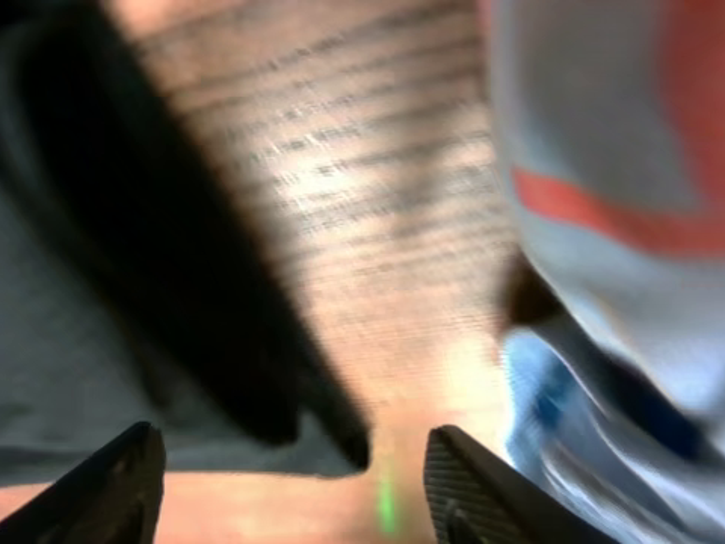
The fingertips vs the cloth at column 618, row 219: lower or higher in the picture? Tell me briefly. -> The fingertips are lower in the picture.
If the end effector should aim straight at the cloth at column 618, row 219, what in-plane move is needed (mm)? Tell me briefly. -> Slide 30 mm to the right and 57 mm up.
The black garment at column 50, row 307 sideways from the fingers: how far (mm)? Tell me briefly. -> Should be 65 mm to the left.
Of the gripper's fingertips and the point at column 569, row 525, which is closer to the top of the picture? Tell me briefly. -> The gripper's fingertips are closer to the top edge than the point at column 569, row 525.
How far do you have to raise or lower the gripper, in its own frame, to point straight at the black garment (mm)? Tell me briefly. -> You need 8 mm up.
